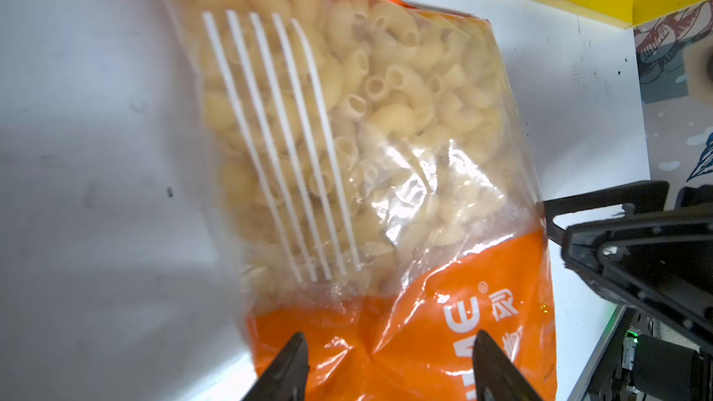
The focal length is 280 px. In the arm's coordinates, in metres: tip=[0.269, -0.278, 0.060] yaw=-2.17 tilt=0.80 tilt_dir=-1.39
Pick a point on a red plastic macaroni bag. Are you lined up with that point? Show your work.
Red plastic macaroni bag: pixel (372, 287)
Where the gripper would land if lowered straight down: (349, 320)
Offset right in the image ≈ 0.009 m
Offset up in the image ≈ 0.012 m
Image right, in the arm's axes = (cos(yaw), sin(yaw)) = (cos(-2.17), sin(-2.17)) = (-0.564, -0.826)
Image up, in the arm's axes = (-sin(yaw), cos(yaw)) = (0.826, -0.564)
Move = offset right × image right + offset up × image up = 0.009 × (-0.564, -0.826) + 0.012 × (0.826, -0.564) = (0.005, -0.014) m
New position = tip + move = (0.269, -0.278) + (0.005, -0.014) = (0.274, -0.292) m
Length of the move = √(0.005² + (-0.014)²) = 0.015 m
Lined up (within 0.02 m)? 0.015 < 0.02, so yes
